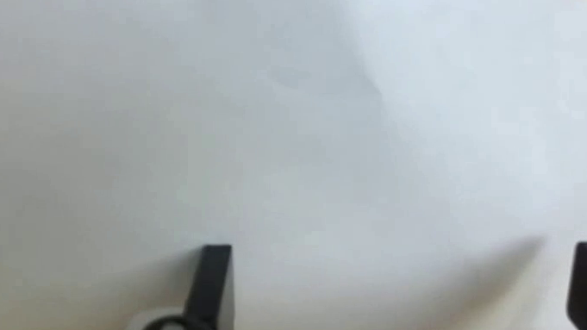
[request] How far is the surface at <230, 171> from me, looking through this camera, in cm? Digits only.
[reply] 15.0
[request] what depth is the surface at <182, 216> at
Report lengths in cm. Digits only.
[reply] 15.6
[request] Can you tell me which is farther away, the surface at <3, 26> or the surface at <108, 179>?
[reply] surface at <108, 179>
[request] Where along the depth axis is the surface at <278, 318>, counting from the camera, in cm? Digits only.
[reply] 18.5
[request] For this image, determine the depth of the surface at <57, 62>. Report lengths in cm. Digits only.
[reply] 12.6
